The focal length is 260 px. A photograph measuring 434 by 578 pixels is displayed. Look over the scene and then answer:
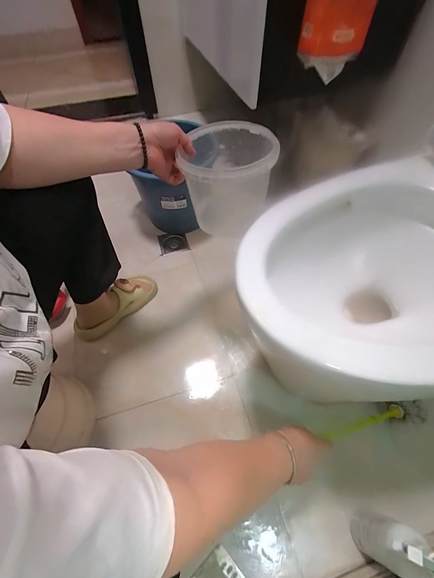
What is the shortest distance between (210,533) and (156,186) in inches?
31.60

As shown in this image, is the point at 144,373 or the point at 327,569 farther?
the point at 144,373

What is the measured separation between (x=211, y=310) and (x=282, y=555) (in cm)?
54.8

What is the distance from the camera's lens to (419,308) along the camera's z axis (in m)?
0.495

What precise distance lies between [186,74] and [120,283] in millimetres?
1122

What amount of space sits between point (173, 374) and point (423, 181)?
2.228 feet

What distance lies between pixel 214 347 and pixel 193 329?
85 mm

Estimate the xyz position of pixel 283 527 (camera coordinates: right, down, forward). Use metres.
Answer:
(0.132, 0.473, 0.502)

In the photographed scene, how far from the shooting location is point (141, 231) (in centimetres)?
96.5

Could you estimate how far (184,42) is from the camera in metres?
1.100

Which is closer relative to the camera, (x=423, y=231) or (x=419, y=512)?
(x=423, y=231)

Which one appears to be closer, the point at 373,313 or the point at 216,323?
the point at 373,313

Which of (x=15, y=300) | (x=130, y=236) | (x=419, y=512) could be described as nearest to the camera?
(x=15, y=300)

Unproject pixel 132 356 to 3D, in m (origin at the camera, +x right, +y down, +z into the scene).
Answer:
(-0.236, 0.189, 0.708)

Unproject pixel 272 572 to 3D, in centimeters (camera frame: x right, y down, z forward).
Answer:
(10.1, 51.8, 46.2)

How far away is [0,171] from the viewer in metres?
0.326

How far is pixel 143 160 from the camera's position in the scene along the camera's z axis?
1.344ft

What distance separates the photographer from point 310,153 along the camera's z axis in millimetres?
1065

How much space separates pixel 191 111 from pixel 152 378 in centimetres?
139.7

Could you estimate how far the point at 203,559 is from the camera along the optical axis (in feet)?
1.537

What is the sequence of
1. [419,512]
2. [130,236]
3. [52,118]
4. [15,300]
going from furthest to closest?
[130,236] > [419,512] > [52,118] > [15,300]

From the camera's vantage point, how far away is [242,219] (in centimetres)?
49.8

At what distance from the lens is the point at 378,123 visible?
2.344 feet
